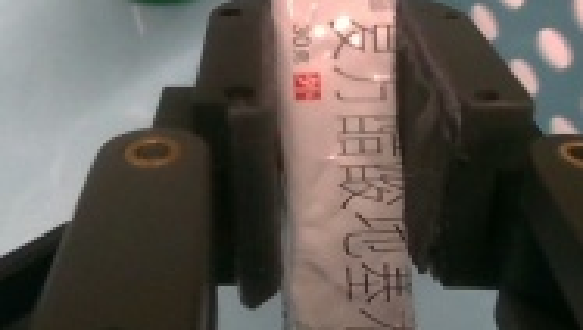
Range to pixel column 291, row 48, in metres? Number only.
0.086
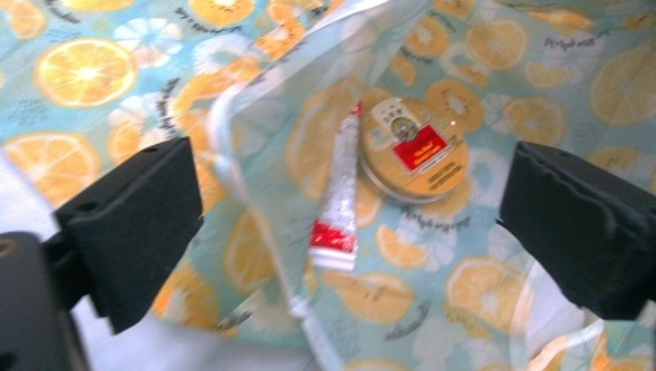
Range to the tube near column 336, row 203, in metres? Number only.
0.188
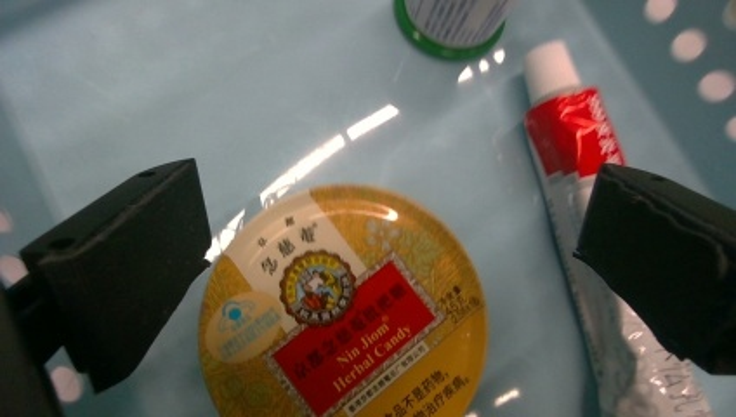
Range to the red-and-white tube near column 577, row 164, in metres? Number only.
0.107
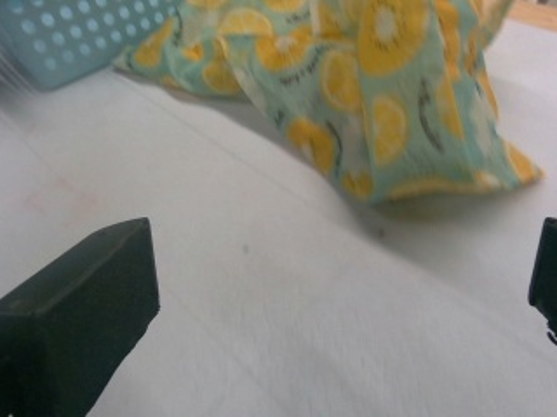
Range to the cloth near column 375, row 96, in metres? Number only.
0.188
